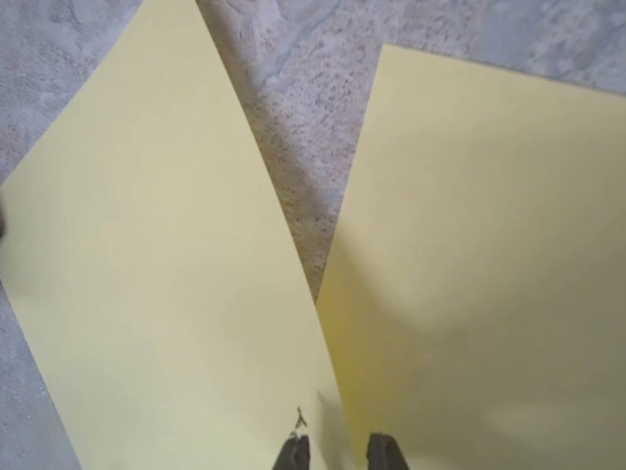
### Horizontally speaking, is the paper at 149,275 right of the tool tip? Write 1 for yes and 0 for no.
0

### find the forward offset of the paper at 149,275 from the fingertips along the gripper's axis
Approx. 5.3cm.

